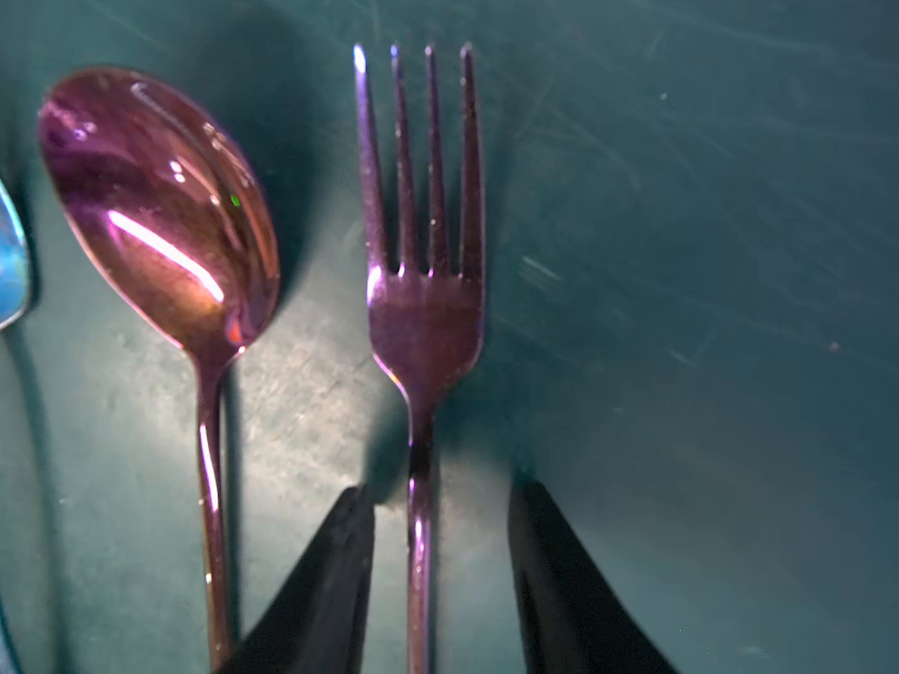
Of the two candidates, the purple spoon at (161, 203) and the purple fork at (423, 309), the one nearest the TCP is the purple fork.
